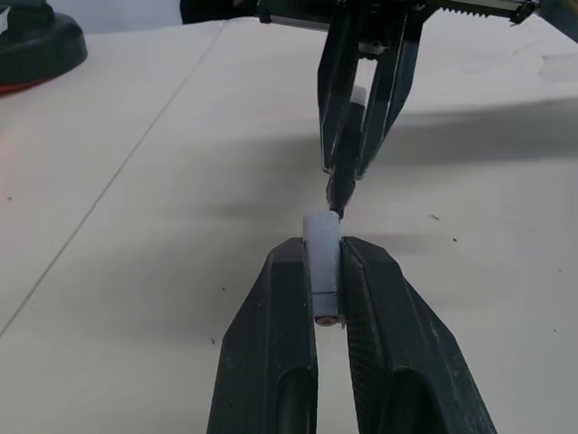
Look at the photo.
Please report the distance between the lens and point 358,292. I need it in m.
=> 0.077 metres.
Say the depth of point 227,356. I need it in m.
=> 0.064 metres.
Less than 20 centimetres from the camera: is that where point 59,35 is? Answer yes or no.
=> No.
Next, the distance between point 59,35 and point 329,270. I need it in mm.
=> 511 millimetres.
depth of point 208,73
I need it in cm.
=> 42.7 centimetres.
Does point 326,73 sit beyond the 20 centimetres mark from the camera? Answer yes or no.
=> No.
